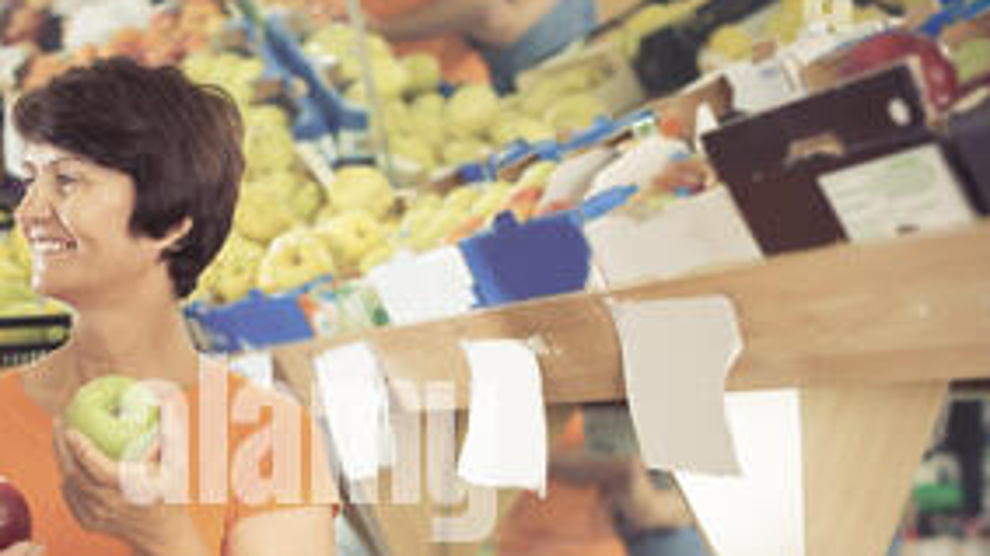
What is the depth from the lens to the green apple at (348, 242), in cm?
346.5
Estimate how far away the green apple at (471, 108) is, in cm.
417.6
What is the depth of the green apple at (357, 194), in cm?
376.4
